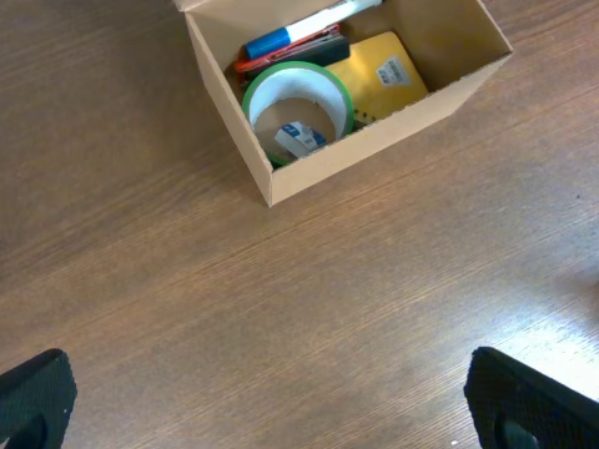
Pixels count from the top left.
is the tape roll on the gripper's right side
yep
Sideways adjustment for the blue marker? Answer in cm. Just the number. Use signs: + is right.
0.3
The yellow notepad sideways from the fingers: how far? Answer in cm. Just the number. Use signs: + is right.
9.2
